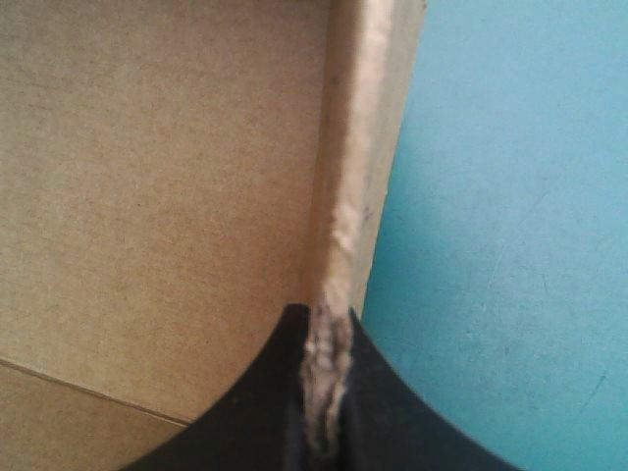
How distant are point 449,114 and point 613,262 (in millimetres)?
114

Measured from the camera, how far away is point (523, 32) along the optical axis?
26.4cm

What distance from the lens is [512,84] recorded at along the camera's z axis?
26.4cm

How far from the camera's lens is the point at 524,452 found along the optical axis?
26.0 cm

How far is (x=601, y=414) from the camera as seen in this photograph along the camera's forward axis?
252mm

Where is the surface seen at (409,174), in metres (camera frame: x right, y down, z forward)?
(0.054, -0.022, 0.272)

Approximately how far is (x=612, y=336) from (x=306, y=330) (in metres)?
0.220

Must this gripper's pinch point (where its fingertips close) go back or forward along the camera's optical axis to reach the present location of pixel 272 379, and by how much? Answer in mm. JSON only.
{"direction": "back", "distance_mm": 39}

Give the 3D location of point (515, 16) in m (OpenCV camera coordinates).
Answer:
(0.110, -0.107, 0.265)

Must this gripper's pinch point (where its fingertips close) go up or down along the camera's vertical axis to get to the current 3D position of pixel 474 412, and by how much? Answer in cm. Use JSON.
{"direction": "down", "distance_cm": 7.6}

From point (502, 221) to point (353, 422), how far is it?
217 millimetres

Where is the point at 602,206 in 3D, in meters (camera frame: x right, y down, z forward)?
(0.151, -0.003, 0.255)

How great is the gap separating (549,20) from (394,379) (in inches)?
9.75

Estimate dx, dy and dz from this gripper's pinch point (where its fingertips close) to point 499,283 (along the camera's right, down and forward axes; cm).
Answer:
(9.9, 0.6, 14.1)

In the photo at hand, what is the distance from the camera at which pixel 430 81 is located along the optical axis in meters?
0.272

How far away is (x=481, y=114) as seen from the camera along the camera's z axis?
0.267 m

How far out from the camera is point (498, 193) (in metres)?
0.264

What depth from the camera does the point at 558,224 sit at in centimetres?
25.8

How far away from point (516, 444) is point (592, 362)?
0.059m

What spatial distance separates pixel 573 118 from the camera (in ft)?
0.848

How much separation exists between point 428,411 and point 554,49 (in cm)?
24.6

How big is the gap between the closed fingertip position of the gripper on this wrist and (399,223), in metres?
0.160
